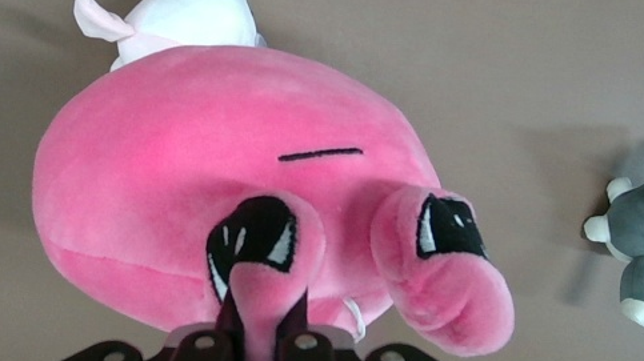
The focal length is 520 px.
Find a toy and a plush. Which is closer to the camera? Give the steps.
Toy: pixel (199, 8), depth ≈ 36.1 cm
Plush: pixel (208, 172), depth ≈ 17.5 cm
Depths: 17.5 < 36.1
Answer: plush
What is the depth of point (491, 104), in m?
0.668
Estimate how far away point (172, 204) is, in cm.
17.3
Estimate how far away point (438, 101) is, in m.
0.636
